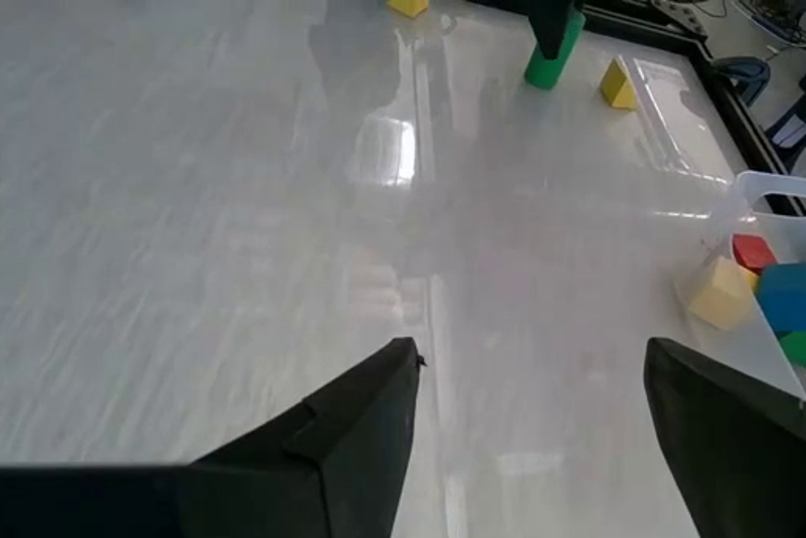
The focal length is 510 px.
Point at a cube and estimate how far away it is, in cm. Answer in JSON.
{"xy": [788, 293], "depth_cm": 30.6}
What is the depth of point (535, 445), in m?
0.258
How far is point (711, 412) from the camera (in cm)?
8.0
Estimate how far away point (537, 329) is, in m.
0.299
